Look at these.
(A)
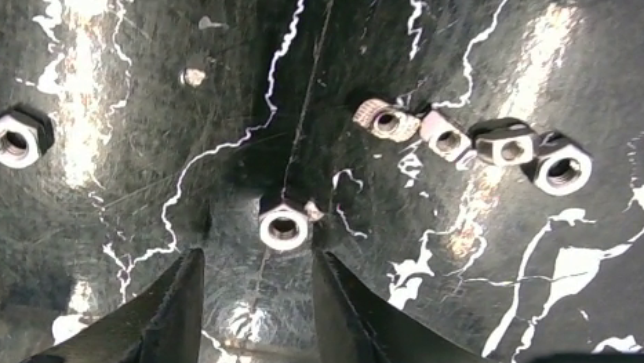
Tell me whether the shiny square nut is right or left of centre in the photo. Right
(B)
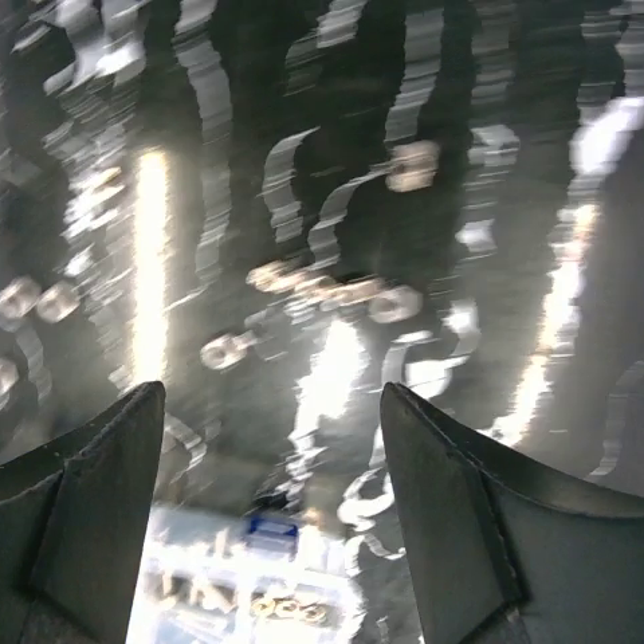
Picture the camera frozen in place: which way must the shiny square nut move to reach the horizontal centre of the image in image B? Right
